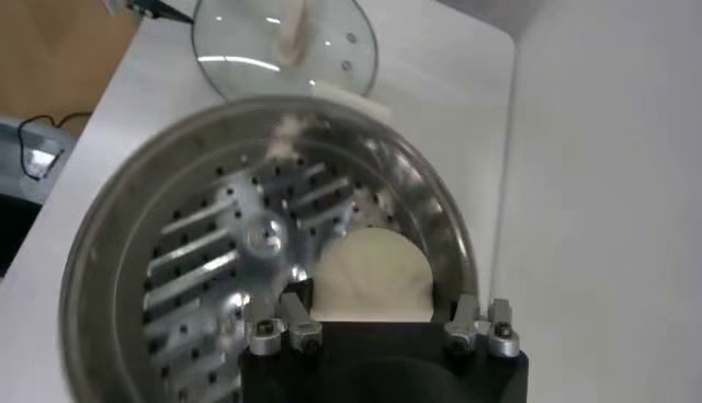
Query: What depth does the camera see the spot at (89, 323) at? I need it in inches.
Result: The spot at (89, 323) sits about 9.6 inches away.
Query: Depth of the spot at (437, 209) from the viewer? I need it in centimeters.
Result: It's roughly 30.7 centimeters from the lens.
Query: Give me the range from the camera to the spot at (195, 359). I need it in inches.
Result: Depth: 12.1 inches.
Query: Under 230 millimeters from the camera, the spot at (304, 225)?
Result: Nope.
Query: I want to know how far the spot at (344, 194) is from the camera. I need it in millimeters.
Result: 364 millimeters or so.
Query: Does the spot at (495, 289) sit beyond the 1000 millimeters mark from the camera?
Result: Nope.
